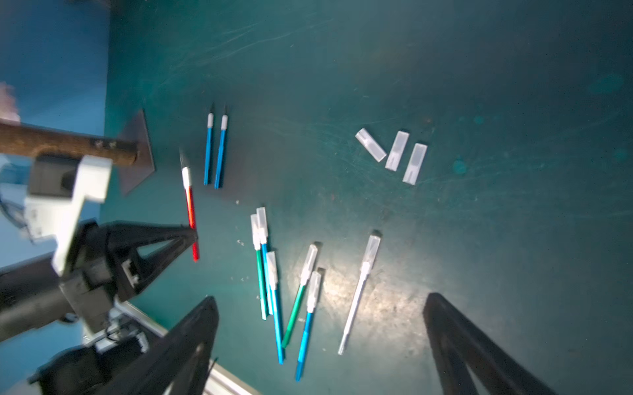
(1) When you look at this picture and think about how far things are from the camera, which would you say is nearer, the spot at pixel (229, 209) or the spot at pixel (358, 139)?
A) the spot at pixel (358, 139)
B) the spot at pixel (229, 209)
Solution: A)
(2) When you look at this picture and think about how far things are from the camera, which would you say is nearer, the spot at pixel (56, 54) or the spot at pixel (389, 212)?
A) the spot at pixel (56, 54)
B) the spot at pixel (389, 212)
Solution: B)
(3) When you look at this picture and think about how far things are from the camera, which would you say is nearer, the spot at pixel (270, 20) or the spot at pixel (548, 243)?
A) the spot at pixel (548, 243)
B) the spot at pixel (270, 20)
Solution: A)
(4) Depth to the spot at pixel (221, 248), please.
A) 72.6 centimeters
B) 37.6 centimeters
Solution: B)
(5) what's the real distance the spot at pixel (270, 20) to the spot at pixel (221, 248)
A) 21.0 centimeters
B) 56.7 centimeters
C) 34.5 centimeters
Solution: C)
